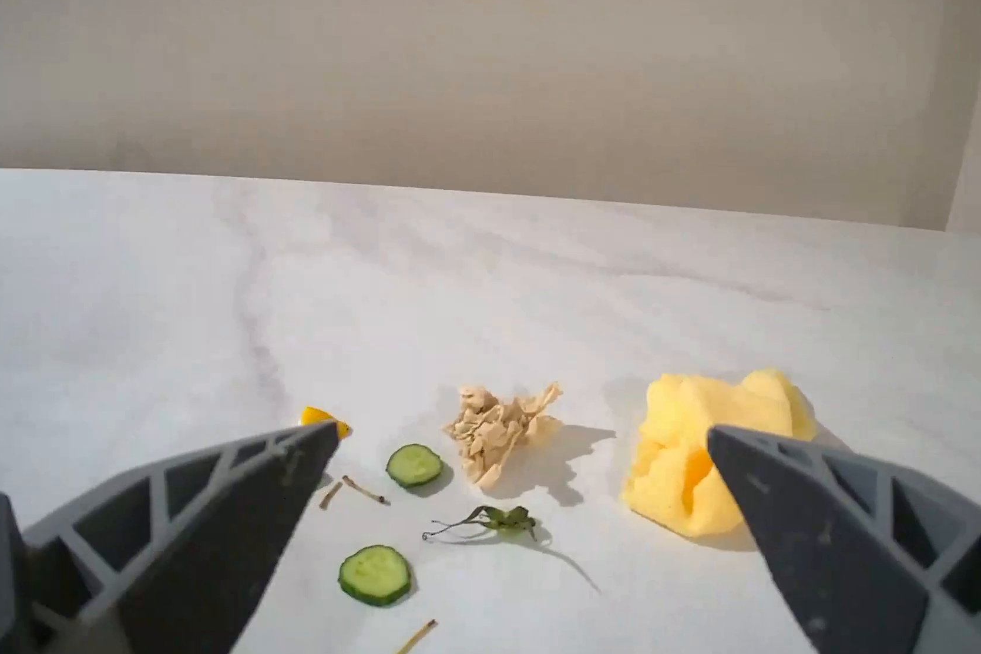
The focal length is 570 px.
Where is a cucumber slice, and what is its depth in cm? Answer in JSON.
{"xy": [375, 576], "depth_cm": 22.5}
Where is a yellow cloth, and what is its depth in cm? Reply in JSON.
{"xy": [672, 487], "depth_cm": 26.9}
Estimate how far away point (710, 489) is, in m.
0.260
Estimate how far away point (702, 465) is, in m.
0.272
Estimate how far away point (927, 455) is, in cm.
32.5
